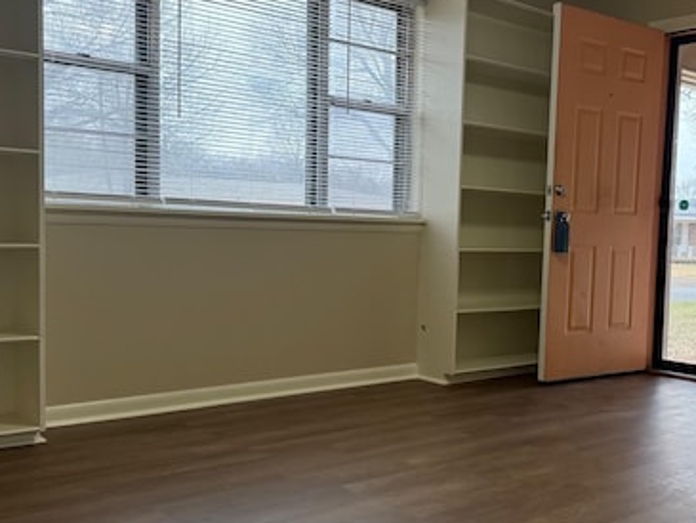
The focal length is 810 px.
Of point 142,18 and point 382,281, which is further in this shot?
point 382,281

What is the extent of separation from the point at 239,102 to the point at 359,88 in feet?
2.43

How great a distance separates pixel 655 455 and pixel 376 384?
1761 millimetres

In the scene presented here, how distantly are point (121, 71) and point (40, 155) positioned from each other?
0.70 metres

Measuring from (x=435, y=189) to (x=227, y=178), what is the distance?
1.22 meters

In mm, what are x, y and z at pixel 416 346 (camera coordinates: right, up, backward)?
(405, -498, -4697)

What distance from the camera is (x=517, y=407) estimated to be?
394 centimetres

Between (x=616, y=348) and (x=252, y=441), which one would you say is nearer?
(x=252, y=441)

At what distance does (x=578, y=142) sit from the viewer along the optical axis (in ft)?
14.8

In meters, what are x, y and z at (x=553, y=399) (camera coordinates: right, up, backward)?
(1.08, -0.73, -4.12)

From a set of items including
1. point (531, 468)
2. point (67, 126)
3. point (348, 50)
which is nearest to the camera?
point (531, 468)

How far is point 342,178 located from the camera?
4.43 metres

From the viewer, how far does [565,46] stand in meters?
4.43

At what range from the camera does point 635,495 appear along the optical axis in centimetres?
259

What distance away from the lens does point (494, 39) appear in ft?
15.7

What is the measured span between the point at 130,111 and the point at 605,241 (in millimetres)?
2695

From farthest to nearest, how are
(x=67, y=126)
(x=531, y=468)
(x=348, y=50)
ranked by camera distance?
(x=348, y=50), (x=67, y=126), (x=531, y=468)

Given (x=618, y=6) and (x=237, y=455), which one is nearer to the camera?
(x=237, y=455)

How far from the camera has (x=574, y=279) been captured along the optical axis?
4545mm

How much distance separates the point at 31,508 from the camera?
2540 millimetres

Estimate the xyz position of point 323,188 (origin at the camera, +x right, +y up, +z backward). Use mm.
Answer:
(-124, 389, -4367)

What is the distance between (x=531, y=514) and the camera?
7.97 feet

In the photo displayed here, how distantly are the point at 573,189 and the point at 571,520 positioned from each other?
2522 mm
